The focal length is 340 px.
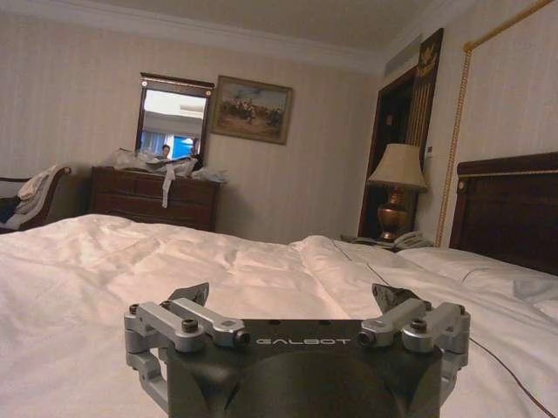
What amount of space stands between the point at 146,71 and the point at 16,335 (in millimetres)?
3632

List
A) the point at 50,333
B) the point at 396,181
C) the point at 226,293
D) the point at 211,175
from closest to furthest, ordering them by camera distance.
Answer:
the point at 50,333
the point at 226,293
the point at 396,181
the point at 211,175

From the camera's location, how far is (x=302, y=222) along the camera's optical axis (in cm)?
386.8

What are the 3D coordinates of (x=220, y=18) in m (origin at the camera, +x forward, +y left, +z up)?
(3.458, 0.559, 1.972)

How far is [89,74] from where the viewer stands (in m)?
3.541

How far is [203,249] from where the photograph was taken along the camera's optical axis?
1337 mm

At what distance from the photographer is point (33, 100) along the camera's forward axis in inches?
138.05

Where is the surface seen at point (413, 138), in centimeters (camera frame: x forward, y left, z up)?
(283.1, -115.5, 60.6)

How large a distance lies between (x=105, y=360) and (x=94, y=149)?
3631mm

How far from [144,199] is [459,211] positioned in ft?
8.532

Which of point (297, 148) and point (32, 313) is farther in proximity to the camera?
point (297, 148)

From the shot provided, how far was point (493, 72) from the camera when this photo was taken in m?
2.001

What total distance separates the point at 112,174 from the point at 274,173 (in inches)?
64.12

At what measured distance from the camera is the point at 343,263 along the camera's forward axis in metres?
1.113

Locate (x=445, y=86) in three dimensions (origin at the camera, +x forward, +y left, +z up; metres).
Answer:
(2.485, -1.254, 0.918)

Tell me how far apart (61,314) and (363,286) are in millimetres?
672

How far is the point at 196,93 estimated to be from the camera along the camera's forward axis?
3.611 meters

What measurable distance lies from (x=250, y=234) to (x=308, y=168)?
98.1 centimetres

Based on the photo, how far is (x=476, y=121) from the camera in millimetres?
2087

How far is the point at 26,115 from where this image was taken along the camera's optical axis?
138.21 inches

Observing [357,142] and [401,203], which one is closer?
[401,203]

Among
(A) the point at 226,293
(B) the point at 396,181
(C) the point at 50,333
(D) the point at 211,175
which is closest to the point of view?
(C) the point at 50,333

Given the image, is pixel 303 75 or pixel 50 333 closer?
pixel 50 333
